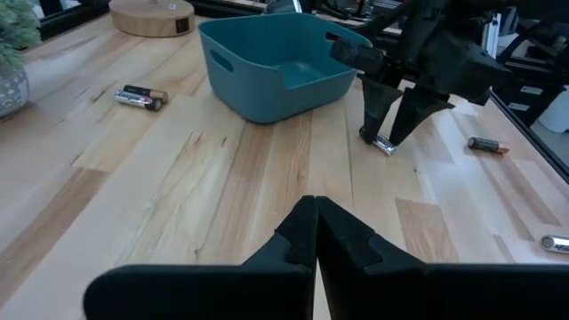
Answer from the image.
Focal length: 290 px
Which side would I find the black-and-copper battery at (496, 147) on relative to my fingers, left or right?

right

How deep is the black-and-copper battery at (496, 147) relative to the fingertips, in the gripper's pointing direction?

25.3 cm

